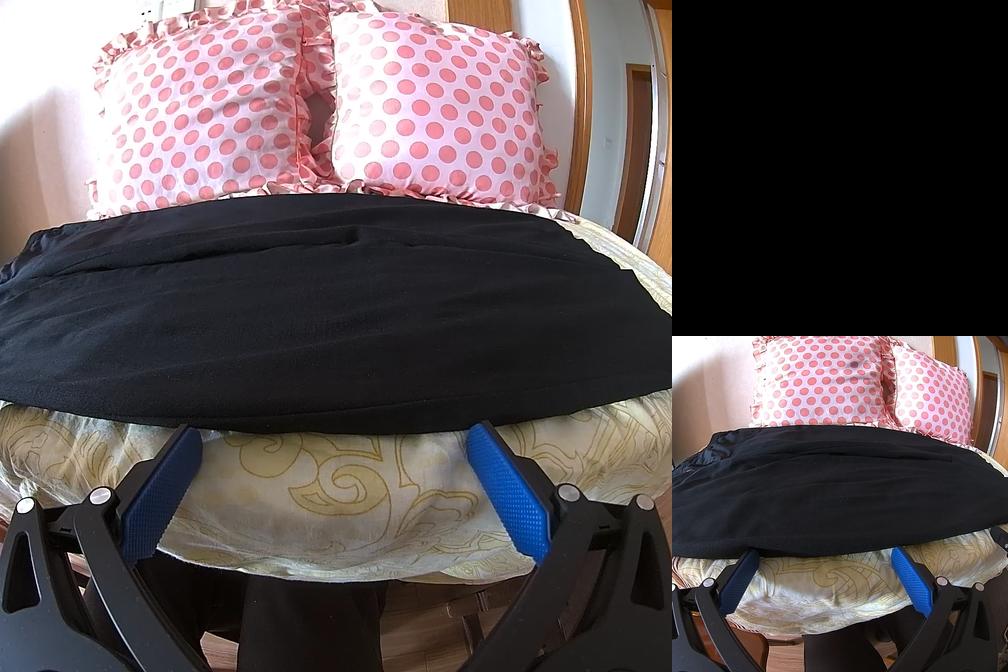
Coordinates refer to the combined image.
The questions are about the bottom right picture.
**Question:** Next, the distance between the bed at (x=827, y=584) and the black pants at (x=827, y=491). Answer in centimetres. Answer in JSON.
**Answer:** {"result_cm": 9.2}

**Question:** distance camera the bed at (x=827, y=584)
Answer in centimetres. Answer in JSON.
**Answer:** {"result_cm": 9.8}

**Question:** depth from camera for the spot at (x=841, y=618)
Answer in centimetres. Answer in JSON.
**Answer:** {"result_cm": 12.0}

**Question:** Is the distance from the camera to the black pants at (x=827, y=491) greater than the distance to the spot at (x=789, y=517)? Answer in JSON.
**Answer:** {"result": true}

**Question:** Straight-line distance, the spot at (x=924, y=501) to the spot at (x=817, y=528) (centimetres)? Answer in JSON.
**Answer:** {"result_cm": 11.7}

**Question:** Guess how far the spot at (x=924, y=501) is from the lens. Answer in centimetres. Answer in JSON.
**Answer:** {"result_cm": 15.7}

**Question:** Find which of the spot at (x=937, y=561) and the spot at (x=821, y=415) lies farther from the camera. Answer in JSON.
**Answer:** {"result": "spot at (x=821, y=415)"}

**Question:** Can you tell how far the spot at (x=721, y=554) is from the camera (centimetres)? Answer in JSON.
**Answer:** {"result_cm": 9.4}

